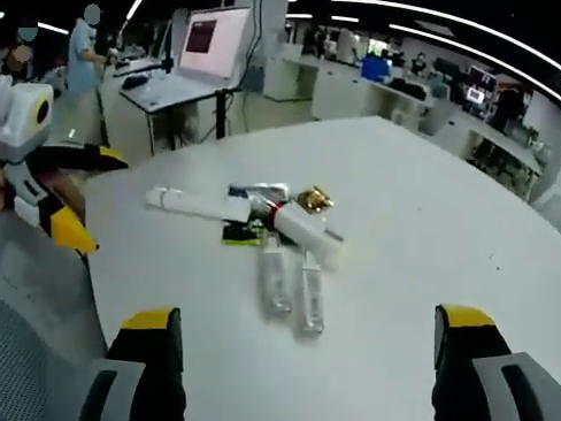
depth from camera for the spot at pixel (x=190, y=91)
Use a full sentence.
The spot at pixel (x=190, y=91) lies at roughly 573 millimeters from the camera.
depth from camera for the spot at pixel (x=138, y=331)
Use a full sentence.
The spot at pixel (x=138, y=331) lies at roughly 80 millimeters from the camera.
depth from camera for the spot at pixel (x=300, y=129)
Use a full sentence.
The spot at pixel (x=300, y=129) lies at roughly 759 millimeters from the camera.
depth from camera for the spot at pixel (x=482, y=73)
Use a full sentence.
The spot at pixel (x=482, y=73) lies at roughly 2890 millimeters from the camera.
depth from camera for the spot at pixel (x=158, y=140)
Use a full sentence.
The spot at pixel (x=158, y=140) lies at roughly 1710 millimeters from the camera.
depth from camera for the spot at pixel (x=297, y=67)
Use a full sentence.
The spot at pixel (x=297, y=67) lies at roughly 3278 millimeters from the camera.
